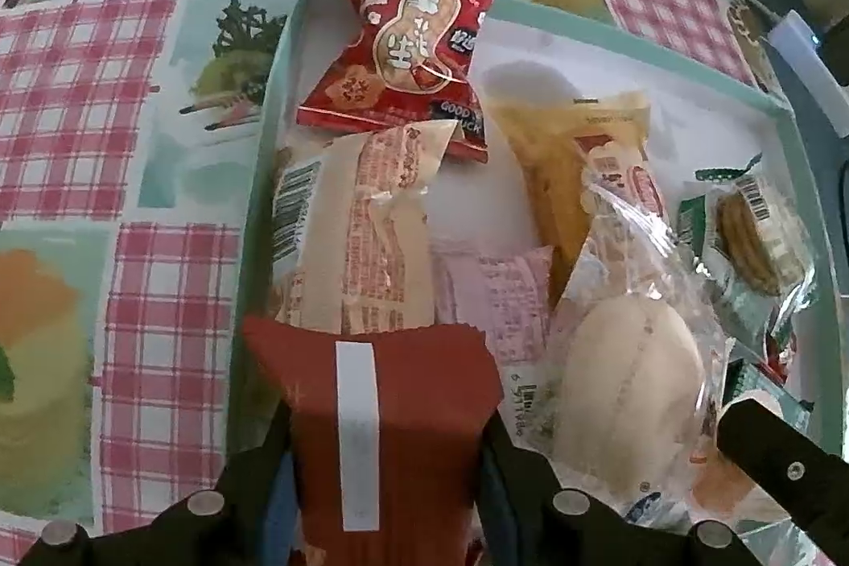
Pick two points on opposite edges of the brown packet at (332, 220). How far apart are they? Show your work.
True size ≈ 4.7 cm
Edge pixels: (273, 213), (427, 231)
Size in pixels = sqrt((427 - 273)^2 + (231 - 213)^2) = 155 px
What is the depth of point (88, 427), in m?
0.15
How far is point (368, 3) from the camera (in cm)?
16.2
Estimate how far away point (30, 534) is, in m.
0.14
